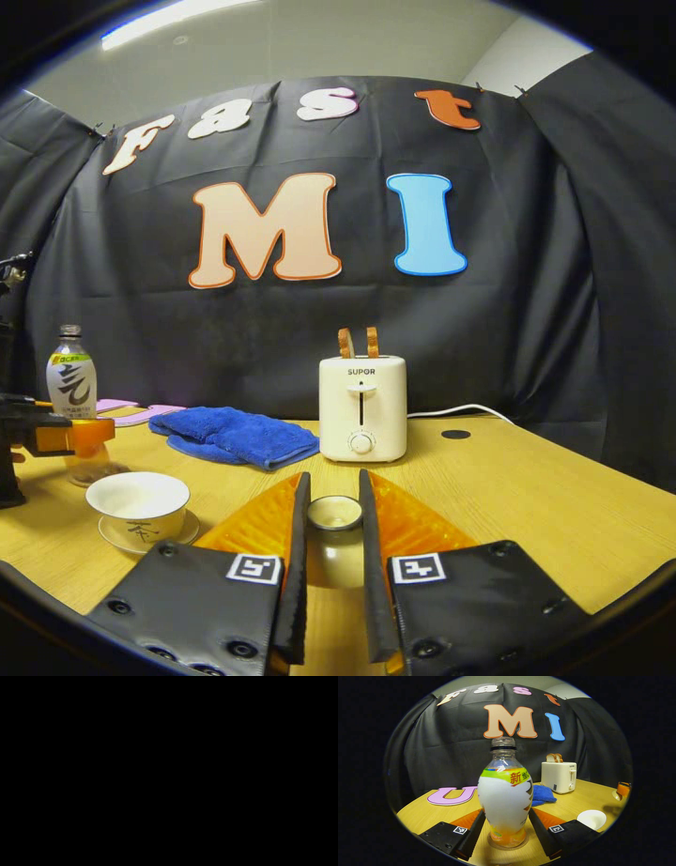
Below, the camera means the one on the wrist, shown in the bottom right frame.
1. Roughly how far is pixel [520, 726] from the wooden table located at [575, 802] in the actual scene? Answer in m.
0.599 m.
2. Please verify whether the lens is less than 0.7 m from pixel [471, 774]. (Y/N)
Y.
3. In this picture, how far from the camera is the wooden table located at [575, 802]? Answer in m.
0.243 m.
4. Guess how far pixel [485, 810] is from the lens. Answer in m.
0.092 m.
5. Between pixel [488, 802] and pixel [500, 755], how far is it? Answer in m.
0.061 m.
6. Report the depth value at pixel [500, 755]. Answer in m.
0.096 m.
7. depth from camera for pixel [488, 802]
Answer in m.
0.083 m.
